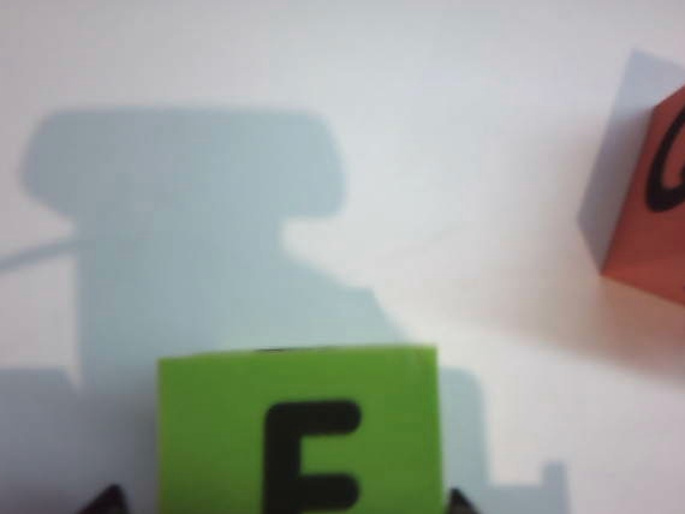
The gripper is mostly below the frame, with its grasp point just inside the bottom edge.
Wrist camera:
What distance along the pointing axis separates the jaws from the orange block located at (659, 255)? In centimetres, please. 4.8 centimetres
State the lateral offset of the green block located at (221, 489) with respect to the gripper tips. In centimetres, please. left 1.0 centimetres
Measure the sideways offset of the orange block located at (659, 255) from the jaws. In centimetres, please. right 8.1 centimetres
